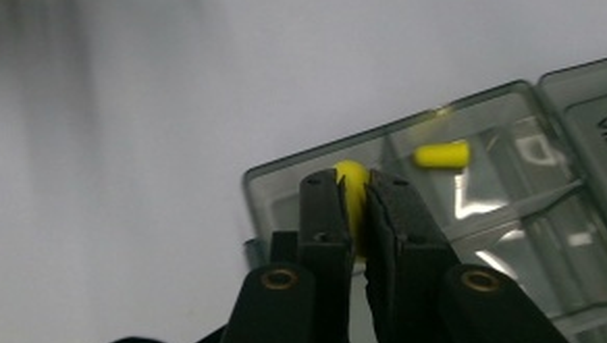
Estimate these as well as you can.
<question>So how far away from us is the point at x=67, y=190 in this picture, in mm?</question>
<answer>Depth: 251 millimetres.</answer>
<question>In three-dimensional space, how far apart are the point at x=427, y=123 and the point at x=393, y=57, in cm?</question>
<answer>Approximately 6.9 centimetres.</answer>
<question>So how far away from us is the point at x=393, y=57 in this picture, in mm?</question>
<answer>Depth: 248 millimetres.</answer>
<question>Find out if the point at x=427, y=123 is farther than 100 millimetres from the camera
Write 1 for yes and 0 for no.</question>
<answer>1</answer>
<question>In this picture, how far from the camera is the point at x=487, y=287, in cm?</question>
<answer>I'd say 6.6 centimetres.</answer>
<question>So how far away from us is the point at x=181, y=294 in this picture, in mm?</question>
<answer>I'd estimate 223 millimetres.</answer>
